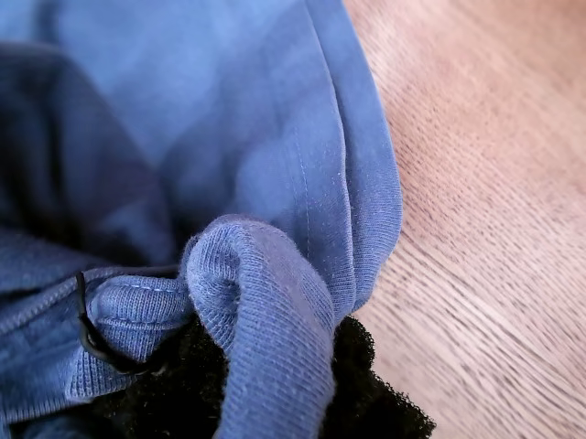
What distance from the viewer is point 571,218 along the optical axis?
5.50 inches

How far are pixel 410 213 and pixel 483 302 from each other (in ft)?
0.17

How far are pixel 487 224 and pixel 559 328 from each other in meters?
0.05

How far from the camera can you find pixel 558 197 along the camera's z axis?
0.14 metres

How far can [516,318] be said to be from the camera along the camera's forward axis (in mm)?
140

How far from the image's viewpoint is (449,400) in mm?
142

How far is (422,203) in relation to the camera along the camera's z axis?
0.15 m

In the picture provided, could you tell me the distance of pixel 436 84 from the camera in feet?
0.49

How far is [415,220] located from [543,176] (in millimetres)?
58

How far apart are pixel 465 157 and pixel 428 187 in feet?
0.07

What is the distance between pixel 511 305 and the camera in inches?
5.55

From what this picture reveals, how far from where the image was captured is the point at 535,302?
140 millimetres

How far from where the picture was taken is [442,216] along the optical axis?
14.6cm

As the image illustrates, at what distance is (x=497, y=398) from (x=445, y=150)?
0.11 meters

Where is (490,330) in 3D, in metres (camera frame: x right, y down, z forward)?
(0.086, 0.051, 0.141)

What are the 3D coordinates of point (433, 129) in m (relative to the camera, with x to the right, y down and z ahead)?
(0.063, -0.040, 0.147)

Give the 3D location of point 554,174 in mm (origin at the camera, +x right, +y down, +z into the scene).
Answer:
(114, -18, 141)

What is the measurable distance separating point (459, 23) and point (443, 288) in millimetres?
125
